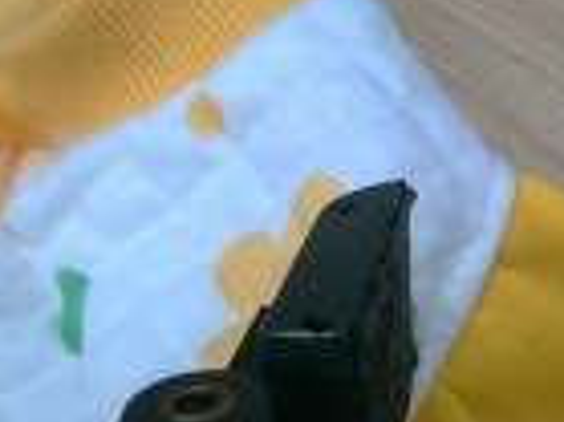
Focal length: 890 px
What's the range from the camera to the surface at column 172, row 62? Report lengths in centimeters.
Approximately 12.7 cm

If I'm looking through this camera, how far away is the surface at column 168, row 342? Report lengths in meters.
Approximately 0.106 m

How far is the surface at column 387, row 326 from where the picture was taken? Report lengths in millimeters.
Approximately 79 mm

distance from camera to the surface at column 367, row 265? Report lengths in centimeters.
Approximately 8.0 cm

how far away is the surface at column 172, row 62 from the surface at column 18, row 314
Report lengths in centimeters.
Approximately 3.8 cm

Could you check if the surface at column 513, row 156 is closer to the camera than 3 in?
Nope

